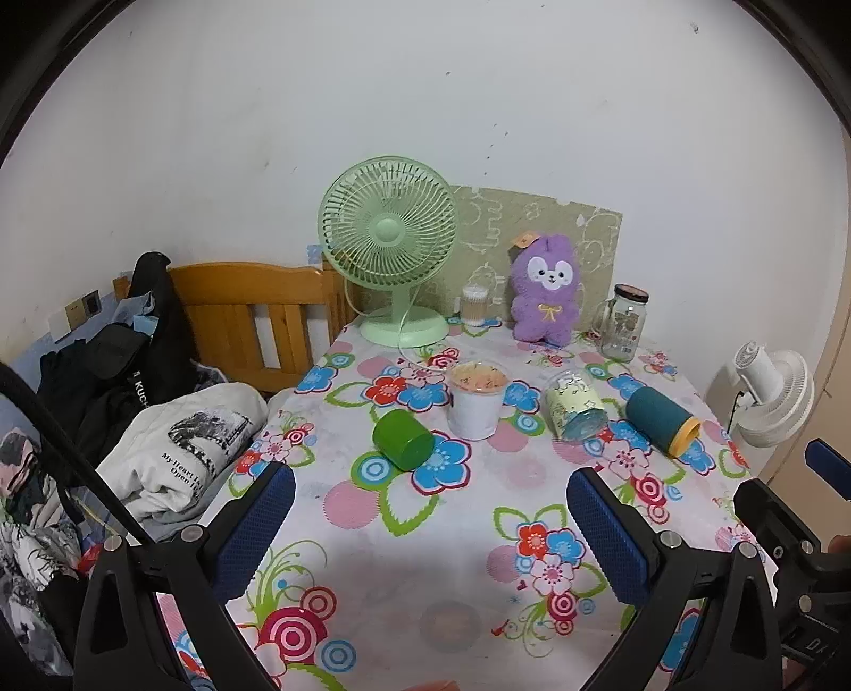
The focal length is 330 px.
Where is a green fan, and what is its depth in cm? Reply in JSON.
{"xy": [391, 249], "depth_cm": 45.6}
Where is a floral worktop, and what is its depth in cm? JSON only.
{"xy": [425, 530], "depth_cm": 27.5}
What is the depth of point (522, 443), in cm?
37.6
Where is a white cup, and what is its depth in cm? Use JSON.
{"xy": [476, 398], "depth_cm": 34.9}
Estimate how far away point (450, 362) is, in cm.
54.2
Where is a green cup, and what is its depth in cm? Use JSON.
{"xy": [401, 439], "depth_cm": 32.0}
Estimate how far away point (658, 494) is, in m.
0.293
